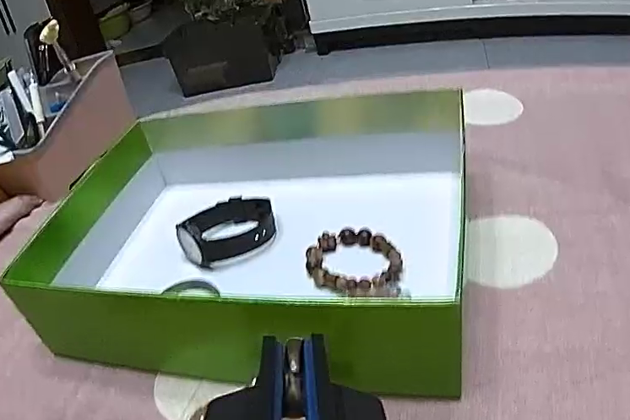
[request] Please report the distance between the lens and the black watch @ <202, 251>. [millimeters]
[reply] About 357 mm from the camera.
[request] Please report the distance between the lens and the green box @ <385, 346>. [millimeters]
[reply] About 226 mm from the camera.
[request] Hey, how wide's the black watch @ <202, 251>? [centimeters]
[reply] Best guess: 7.3 cm.
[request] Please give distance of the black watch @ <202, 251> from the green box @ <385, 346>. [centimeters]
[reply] It comes to 17.1 cm.
